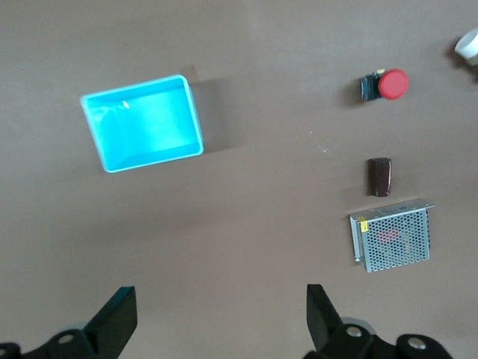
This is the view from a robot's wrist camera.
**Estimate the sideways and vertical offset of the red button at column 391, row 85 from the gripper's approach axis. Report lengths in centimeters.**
The gripper should go 21.1 cm to the right and 17.2 cm up.

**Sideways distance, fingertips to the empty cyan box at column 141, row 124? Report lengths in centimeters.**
It comes to 15.2 cm to the left.

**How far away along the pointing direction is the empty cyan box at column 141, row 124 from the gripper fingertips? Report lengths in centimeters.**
31.6 cm forward.

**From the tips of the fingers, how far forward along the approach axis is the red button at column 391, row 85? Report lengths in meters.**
0.236 m in the pointing direction.

